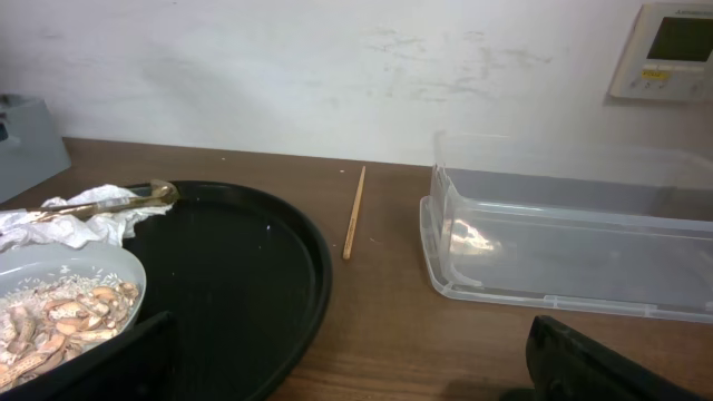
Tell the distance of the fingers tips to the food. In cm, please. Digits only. 31.2
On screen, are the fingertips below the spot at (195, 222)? yes
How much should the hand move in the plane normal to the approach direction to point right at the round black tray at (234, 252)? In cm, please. 12.9 to the left, 14.2 down
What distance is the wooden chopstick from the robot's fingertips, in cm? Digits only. 44.6
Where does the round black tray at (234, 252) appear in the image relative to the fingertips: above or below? above
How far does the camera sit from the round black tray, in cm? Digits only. 38.8
